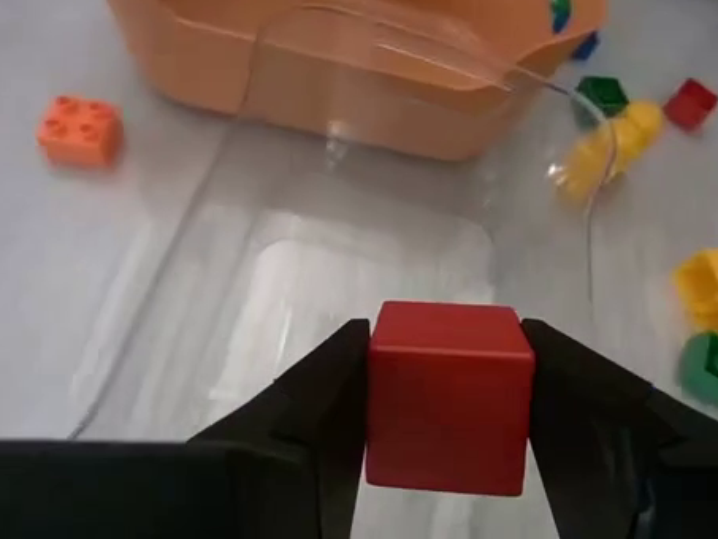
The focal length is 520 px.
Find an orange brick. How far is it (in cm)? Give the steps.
Position in the image: (80, 129)
Endpoints: (74, 167), (87, 98)
Size in the image = √((87 − 74)² + (167 − 98)²) = 70 px
Actual size ≈ 3.9 cm
Distance = focal length × actual size ÷ size in the image = 520 × 3.9 ÷ 70 = 29.0 cm
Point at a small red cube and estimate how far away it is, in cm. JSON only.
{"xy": [449, 393], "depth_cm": 9.2}
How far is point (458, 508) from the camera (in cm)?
24.7
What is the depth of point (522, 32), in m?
0.367
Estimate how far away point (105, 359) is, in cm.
24.1
